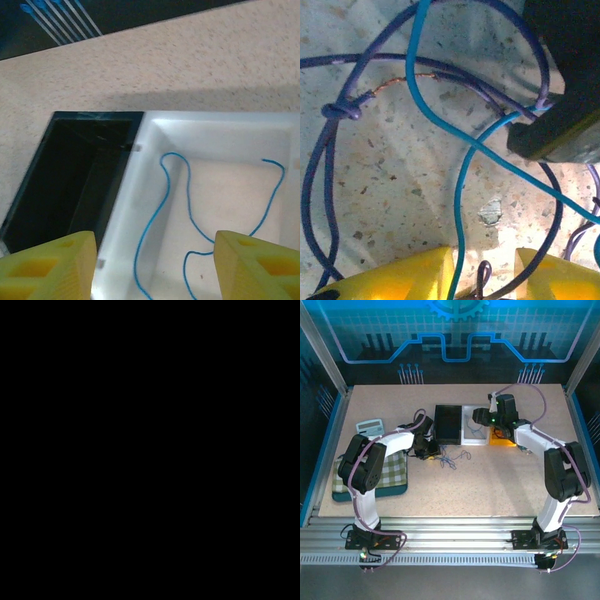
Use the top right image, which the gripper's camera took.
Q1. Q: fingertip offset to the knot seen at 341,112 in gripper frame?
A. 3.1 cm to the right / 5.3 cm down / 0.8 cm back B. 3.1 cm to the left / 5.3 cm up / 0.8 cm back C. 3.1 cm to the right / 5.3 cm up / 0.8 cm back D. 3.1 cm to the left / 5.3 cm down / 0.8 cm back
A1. B.

